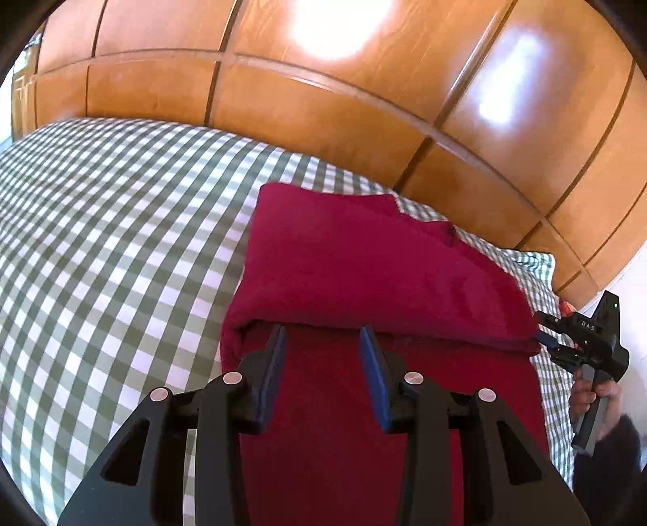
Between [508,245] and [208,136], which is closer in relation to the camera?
[208,136]

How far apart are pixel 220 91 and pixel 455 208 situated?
517 mm

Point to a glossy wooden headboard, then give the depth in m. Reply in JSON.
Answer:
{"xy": [324, 81], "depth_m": 0.314}

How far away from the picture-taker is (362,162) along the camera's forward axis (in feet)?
1.369

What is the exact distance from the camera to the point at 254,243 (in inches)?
8.21

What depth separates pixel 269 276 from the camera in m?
0.185

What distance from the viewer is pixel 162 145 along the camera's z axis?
10.50 inches

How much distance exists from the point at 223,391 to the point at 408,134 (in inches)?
17.33

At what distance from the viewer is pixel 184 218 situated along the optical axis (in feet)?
0.696

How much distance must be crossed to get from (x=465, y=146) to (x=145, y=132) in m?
0.549

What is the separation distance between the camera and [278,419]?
13.5 centimetres

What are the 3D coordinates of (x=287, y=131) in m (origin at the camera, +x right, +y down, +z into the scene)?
(-0.060, -0.231, 0.384)

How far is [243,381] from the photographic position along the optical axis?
7.2cm

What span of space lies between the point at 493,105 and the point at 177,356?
550mm

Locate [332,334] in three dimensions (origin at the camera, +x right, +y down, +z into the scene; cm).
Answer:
(0.8, 5.4, 18.7)

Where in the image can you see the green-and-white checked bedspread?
(105, 251)

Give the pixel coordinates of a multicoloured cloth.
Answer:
(566, 310)

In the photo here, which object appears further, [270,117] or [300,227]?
[270,117]

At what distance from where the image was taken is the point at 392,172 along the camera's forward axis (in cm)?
42.8

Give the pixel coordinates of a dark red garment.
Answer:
(364,275)

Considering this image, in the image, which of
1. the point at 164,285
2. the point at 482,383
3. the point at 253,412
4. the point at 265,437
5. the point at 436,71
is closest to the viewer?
the point at 253,412
